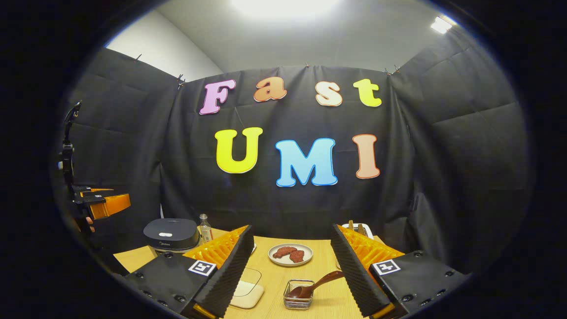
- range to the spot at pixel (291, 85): 1.06 meters
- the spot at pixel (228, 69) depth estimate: 2.88 meters
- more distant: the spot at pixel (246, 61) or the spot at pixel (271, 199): the spot at pixel (246, 61)
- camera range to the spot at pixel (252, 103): 1.06 meters
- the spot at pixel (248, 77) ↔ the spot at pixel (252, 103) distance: 0.33 meters
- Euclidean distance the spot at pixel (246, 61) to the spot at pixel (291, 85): 2.40 meters
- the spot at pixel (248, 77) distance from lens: 1.12 meters
